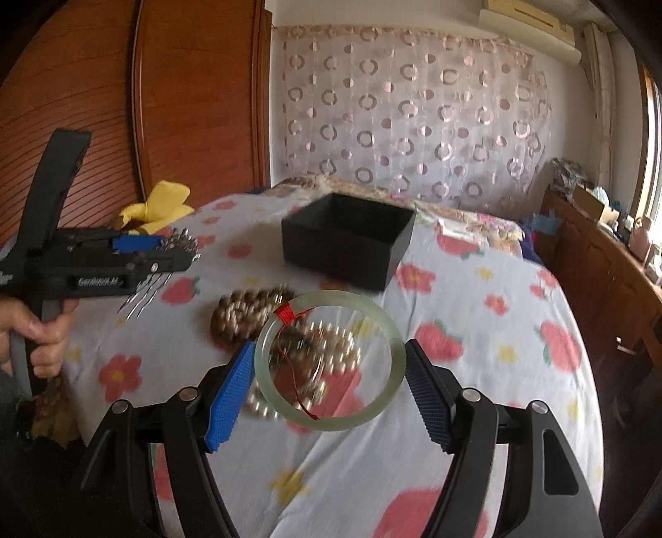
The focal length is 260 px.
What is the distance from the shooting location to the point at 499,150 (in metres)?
1.431

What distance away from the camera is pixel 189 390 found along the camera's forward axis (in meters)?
0.072

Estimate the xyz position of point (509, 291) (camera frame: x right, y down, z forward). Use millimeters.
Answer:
(232, 16, 271)

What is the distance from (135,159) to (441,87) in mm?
1944

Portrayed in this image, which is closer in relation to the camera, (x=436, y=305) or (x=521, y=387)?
(x=521, y=387)

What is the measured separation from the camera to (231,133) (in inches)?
39.42

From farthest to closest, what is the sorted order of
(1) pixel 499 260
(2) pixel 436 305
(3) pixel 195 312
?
(1) pixel 499 260
(2) pixel 436 305
(3) pixel 195 312

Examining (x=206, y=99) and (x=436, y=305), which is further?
(x=206, y=99)

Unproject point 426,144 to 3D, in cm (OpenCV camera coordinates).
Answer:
(74.1, -103.8, 166.5)

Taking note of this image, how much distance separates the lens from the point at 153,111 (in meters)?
0.572

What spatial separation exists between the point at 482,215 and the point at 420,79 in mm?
1173

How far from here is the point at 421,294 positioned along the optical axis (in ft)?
0.863

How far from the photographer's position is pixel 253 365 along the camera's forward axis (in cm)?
10.8

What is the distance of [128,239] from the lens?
7.01 inches

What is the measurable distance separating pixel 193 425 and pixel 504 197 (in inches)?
87.05

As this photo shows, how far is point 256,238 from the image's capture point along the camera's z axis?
351 millimetres

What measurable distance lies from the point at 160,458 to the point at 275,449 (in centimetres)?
8.4
